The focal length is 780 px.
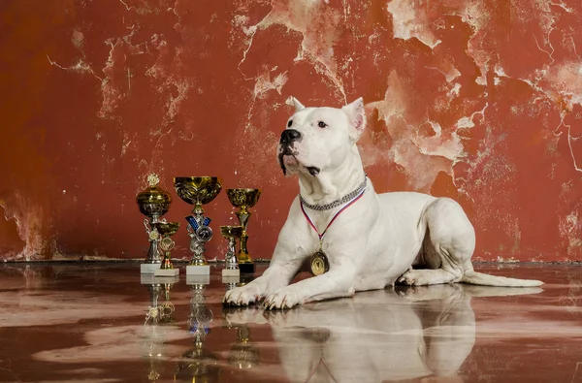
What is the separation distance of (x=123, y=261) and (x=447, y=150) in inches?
109

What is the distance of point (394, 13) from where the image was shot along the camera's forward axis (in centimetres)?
623

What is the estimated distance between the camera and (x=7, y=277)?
197 inches

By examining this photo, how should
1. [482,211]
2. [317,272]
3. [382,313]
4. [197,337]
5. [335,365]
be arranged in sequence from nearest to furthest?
[335,365]
[197,337]
[382,313]
[317,272]
[482,211]

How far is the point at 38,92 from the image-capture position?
653 centimetres

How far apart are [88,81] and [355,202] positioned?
11.3 ft

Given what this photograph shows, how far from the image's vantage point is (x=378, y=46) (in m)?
6.25

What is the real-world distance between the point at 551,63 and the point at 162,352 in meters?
4.76

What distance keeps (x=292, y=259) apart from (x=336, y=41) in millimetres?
2930

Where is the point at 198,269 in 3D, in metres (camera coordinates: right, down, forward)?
(-0.60, 0.50, 5.07)

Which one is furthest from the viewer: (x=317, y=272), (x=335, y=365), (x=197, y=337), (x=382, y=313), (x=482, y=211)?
(x=482, y=211)

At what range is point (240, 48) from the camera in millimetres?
6359

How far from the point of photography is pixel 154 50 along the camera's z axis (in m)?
6.44

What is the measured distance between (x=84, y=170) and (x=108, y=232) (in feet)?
1.81

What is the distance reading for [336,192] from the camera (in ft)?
12.4

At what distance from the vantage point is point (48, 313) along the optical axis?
319 centimetres

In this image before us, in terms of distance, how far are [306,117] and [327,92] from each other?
2616 mm

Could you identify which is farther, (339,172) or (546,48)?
(546,48)

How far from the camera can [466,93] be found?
614 centimetres

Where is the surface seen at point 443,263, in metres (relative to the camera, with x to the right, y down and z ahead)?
(0.88, 0.41, 4.48)

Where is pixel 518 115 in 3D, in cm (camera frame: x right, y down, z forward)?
(178, -59, 612)

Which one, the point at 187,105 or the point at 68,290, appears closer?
the point at 68,290

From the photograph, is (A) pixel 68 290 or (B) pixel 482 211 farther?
(B) pixel 482 211
